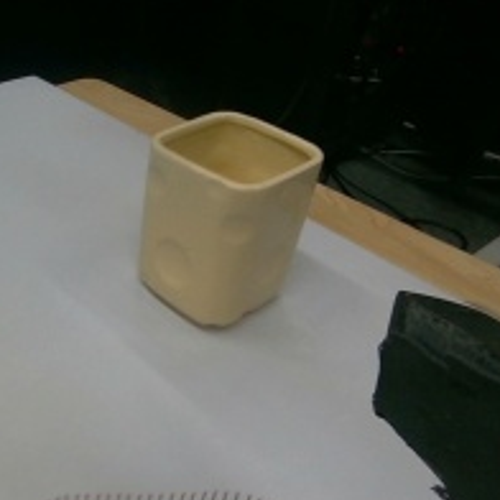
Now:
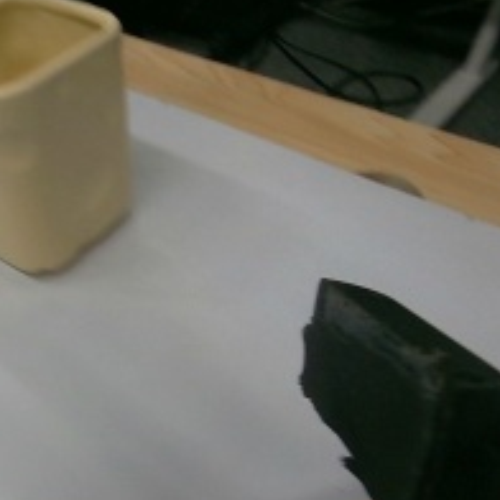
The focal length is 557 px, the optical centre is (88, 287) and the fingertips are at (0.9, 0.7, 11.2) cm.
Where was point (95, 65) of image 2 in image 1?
[304, 181]
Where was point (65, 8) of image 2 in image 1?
[277, 135]
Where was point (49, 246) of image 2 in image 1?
[230, 307]
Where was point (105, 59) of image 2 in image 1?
[309, 180]
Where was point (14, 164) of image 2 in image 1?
[234, 240]
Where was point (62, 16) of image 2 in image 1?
[271, 140]
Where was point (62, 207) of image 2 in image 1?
[247, 280]
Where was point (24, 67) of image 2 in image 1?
[233, 169]
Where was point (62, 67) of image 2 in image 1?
[286, 178]
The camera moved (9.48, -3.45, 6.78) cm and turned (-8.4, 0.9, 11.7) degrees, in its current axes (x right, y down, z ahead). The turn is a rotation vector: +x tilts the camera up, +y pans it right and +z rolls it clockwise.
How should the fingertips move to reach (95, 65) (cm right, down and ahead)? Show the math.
In image 1: (304, 181)
Lens distortion: small
With the camera's turn undone = (304, 181) rotated by (8.4, -0.9, -11.7) degrees = (268, 51)
Shift in x = 268 - 95 = 173 px
Pixels from centre = 268 - 88 = 180 px
Depth = (focal length * move right - pixels from centre * move ahead) / shift = (557 * 9.48 - 180 * 6.78) / 173 = (5280.36 - 1220.4) / 173 = 4059.96 / 173 = 23.5 cm
Right of the camera = (x - centre x) * depth / focal length = (95 - 88) * 23.5 / 557 = 0.3 cm
Down from the camera = (y - centre y) * depth / focal length = (65 - 287) * 23.5 / 557 = -9.4 cm
Offset = (right, down, depth) - fingertips = (0.3, -9.4, 23.5) - (0.9, 0.7, 11.2) = (-0.6, -10.1, 12.3) cm
Would closing now pinch that exact spot? no
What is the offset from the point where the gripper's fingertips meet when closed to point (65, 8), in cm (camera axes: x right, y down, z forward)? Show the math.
In image 1: (277, 135)
Lens distortion: small
With the camera's turn undone = (277, 135) rotated by (8.4, -0.9, -11.7) degrees = (233, 7)
Shift in x = 233 - 65 = 168 px
Pixels from centre = 233 - 88 = 145 px
Depth = (focal length * move right - pixels from centre * move ahead) / shift = (557 * 9.48 - 145 * 6.78) / 168 = (5280.36 - 983.1) / 168 = 4297.26 / 168 = 25.6 cm
Right of the camera = (x - centre x) * depth / focal length = (65 - 88) * 25.6 / 557 = -1.1 cm
Down from the camera = (y - centre y) * depth / focal length = (8 - 287) * 25.6 / 557 = -12.8 cm
Offset = (right, down, depth) - fingertips = (-1.1, -12.8, 25.6) - (0.9, 0.7, 11.2) = (-2.0, -13.5, 14.4) cm
Would closing now pinch that exact spot? no
